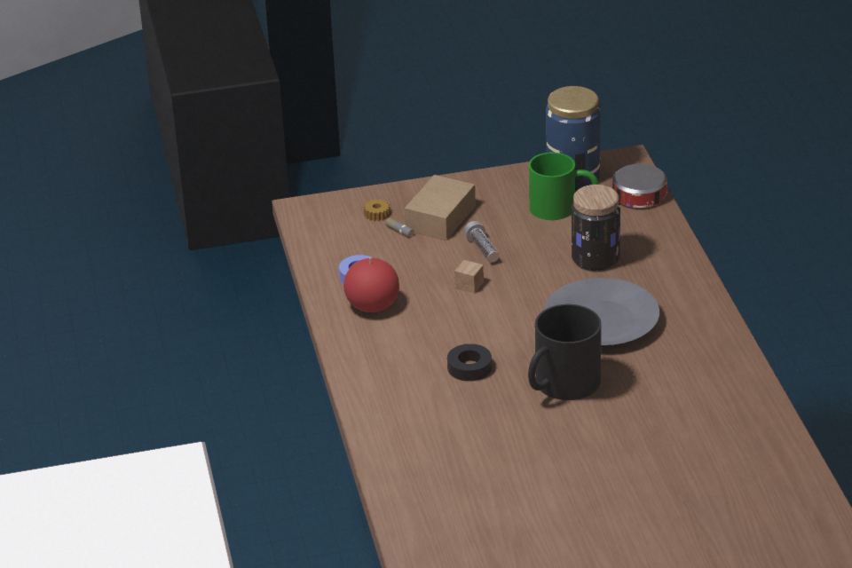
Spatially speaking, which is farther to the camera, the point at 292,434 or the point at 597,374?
the point at 292,434

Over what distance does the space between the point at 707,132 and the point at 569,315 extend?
7.696 ft

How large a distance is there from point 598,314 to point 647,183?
1.040ft

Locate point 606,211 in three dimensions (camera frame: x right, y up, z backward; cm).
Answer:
(26.7, 10.7, -341.6)

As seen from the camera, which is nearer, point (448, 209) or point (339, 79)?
point (448, 209)

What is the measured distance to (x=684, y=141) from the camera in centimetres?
548.0

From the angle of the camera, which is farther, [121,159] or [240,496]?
[121,159]

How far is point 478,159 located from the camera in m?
5.45

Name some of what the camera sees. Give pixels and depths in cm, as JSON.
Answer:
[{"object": "mug", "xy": [566, 352], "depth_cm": 317.4}, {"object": "bolt", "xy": [481, 240], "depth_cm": 351.2}]

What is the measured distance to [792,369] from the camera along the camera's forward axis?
15.565 feet

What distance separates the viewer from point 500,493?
306.4cm

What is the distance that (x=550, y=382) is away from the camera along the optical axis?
3214 mm

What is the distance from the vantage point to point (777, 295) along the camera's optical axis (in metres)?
4.96

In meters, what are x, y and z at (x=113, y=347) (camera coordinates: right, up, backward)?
(-0.662, -0.134, -4.892)

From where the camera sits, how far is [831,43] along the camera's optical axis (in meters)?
5.83

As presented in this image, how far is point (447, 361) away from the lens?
327.6cm

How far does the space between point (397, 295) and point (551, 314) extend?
271 millimetres

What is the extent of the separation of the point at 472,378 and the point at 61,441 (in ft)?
5.25
